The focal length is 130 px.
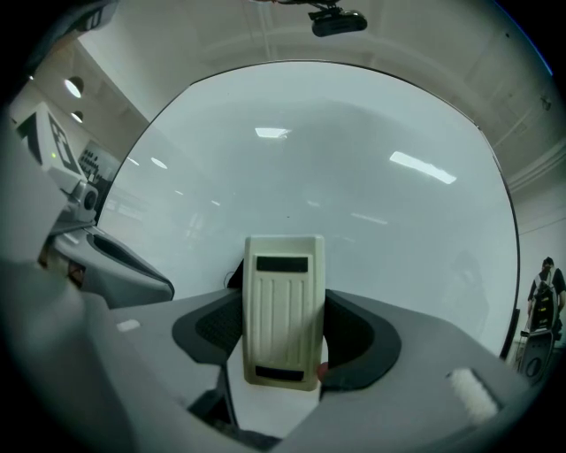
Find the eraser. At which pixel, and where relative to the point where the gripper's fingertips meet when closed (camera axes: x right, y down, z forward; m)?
[283, 305], offset (0.007, 0.006, -0.017)

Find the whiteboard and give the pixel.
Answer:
(354, 195)

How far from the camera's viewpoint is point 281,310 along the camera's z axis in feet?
0.293

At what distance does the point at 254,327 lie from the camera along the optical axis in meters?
0.088

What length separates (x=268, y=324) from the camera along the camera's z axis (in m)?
0.088

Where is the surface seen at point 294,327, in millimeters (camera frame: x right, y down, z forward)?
(7, 76, 84)

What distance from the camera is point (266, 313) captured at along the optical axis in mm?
90

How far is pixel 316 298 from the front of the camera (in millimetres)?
88

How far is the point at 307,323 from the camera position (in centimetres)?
8.4

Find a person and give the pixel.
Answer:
[557, 281]

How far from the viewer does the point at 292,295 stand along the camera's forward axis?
89 millimetres

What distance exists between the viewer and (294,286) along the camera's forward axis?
0.090m

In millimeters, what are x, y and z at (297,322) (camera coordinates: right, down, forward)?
(10, 71, 85)
